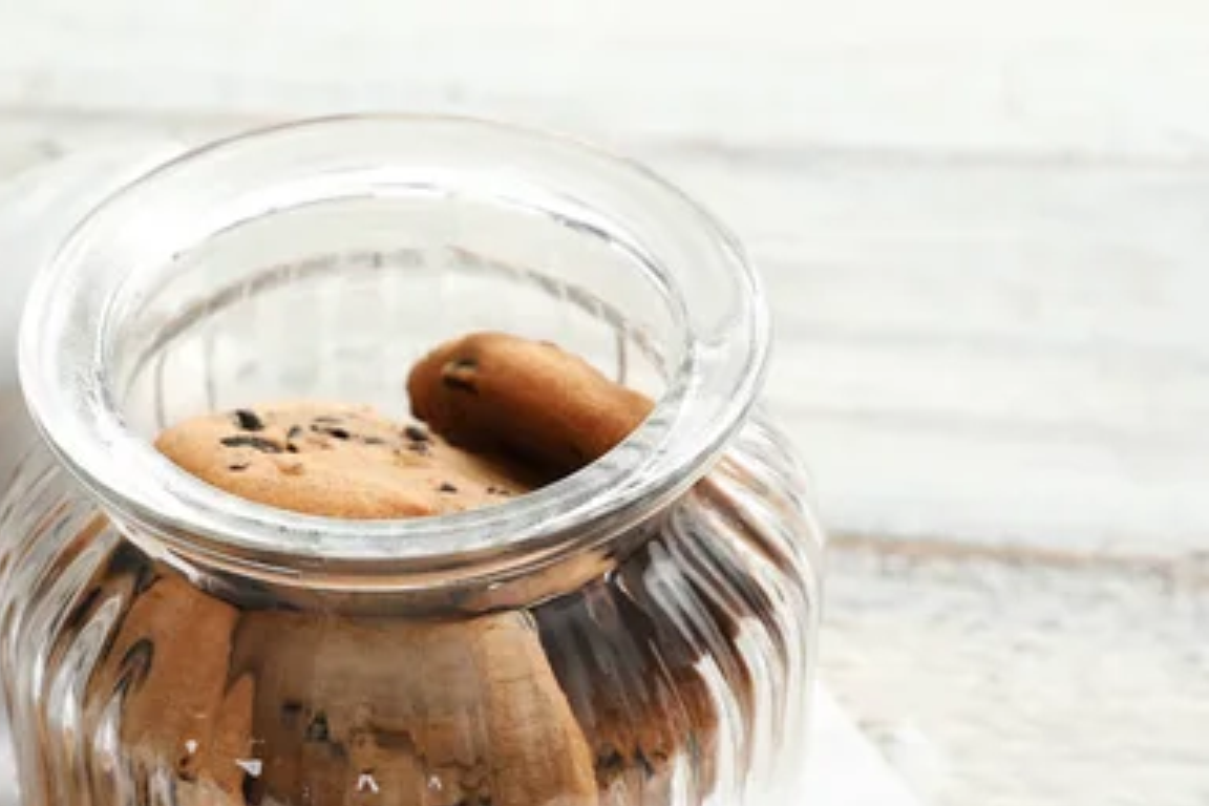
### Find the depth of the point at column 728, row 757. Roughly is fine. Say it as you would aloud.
Five hundred eighty-nine millimetres

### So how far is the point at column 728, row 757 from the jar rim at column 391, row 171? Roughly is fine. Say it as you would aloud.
Ninety-five millimetres

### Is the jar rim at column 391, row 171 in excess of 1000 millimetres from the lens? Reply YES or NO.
NO

